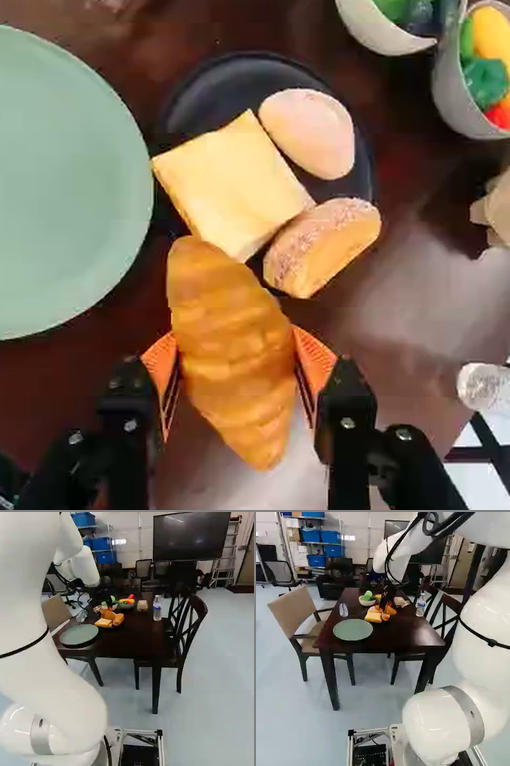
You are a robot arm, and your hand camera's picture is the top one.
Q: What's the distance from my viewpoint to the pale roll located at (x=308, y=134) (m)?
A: Along the camera's viewing axis, the pale roll located at (x=308, y=134) is 0.322 meters out.
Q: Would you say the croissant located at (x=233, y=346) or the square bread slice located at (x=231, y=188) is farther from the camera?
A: Depth comparison of the croissant located at (x=233, y=346) and the square bread slice located at (x=231, y=188): the farther is the square bread slice.
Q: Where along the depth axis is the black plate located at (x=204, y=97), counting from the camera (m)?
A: The estimated depth of the black plate located at (x=204, y=97) from the camera is 0.330 meters.
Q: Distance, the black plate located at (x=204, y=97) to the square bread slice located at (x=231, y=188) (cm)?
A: Taking depth into account, the black plate located at (x=204, y=97) and the square bread slice located at (x=231, y=188) are 10.5 centimeters apart.
